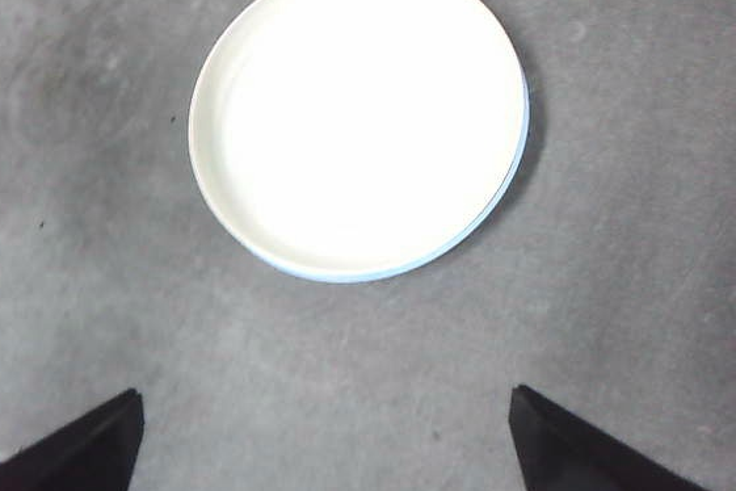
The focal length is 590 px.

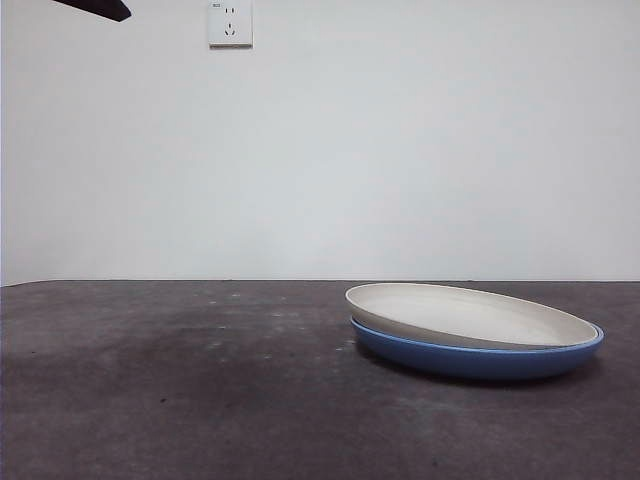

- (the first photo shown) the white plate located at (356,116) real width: 20.7 centimeters
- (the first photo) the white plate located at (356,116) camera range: 38.7 centimeters
